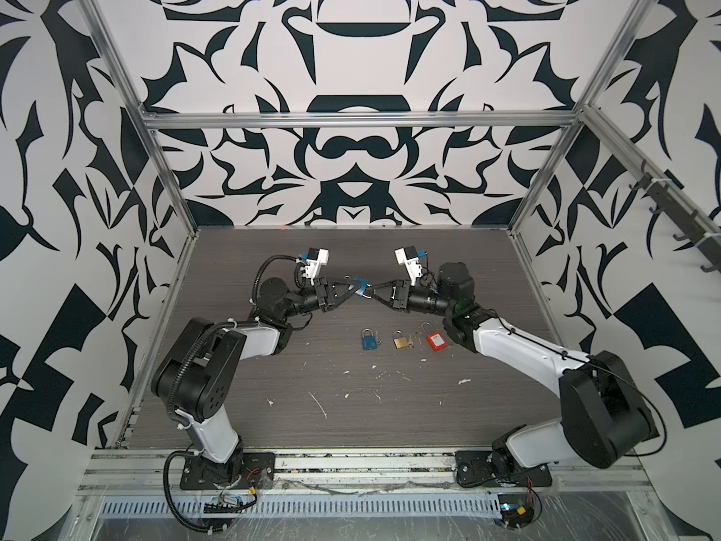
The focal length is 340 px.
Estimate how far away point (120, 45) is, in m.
0.822
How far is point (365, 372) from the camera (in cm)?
90.7
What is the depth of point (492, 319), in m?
0.635
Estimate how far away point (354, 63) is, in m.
0.856
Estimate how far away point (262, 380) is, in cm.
89.3
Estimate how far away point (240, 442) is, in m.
0.675
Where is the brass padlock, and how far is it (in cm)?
(400, 341), 96.5 cm
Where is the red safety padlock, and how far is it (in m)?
(436, 344), 0.936 m
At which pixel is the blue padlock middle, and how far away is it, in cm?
(370, 342), 95.0 cm
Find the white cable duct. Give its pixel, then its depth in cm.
(443, 504), 72.3 cm
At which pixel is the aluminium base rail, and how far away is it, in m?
(309, 469), 0.766 m
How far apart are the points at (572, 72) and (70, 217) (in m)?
1.242
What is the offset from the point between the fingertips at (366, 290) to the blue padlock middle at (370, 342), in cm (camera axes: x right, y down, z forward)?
2.5, 15.8, 16.9
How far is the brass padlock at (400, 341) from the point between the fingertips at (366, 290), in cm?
26.7
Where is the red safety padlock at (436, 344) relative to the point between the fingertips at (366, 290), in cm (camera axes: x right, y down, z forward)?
20.5, 16.1, 15.4
